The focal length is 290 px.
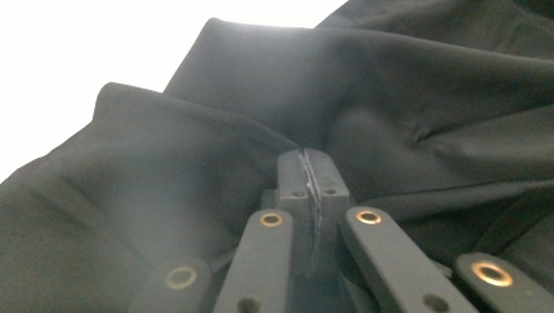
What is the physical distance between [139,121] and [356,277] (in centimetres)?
10.9

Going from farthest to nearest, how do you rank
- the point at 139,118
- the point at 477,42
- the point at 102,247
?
1. the point at 477,42
2. the point at 139,118
3. the point at 102,247

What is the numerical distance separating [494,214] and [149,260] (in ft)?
0.431

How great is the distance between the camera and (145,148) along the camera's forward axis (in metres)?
0.114

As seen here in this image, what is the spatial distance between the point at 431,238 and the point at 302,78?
0.089 meters

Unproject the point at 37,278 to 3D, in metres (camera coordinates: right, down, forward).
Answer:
(-0.080, 0.041, 0.094)

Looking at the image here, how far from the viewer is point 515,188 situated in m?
0.106

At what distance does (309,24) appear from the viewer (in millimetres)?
176

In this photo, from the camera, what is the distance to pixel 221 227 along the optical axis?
12.1 cm

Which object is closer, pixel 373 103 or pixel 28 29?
pixel 373 103

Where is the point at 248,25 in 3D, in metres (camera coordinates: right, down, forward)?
(-0.014, -0.066, 0.144)

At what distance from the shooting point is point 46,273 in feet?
0.312

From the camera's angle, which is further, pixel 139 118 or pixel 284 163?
pixel 139 118

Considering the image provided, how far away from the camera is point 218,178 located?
125 millimetres

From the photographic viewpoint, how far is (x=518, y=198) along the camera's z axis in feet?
0.339

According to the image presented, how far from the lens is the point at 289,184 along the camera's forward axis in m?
0.086

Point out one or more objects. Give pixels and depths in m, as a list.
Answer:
- garment [407,85]: 0.140 m

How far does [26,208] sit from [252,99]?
9.8 cm
